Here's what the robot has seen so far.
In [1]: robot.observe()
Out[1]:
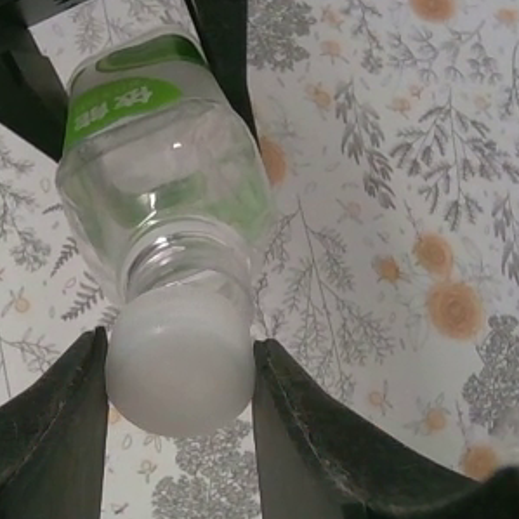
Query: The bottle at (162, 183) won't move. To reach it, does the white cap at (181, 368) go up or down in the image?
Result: up
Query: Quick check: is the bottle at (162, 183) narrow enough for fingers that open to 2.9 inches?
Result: yep
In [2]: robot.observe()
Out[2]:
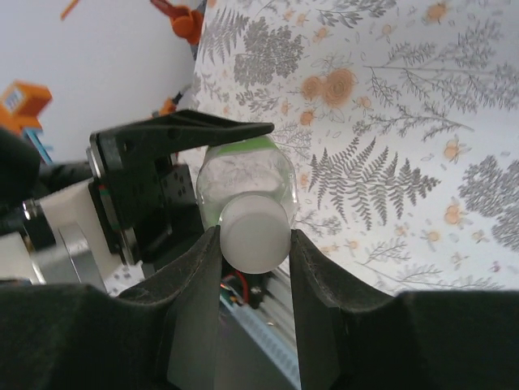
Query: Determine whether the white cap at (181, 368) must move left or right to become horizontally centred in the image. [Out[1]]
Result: right
